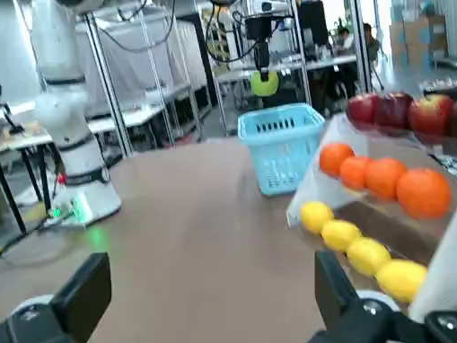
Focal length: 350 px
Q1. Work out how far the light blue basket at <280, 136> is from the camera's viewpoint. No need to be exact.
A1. 85 centimeters

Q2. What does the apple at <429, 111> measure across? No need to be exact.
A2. 6 centimeters

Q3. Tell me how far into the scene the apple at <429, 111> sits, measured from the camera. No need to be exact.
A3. 55 centimeters

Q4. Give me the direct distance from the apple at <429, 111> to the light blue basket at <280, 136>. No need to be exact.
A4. 36 centimeters

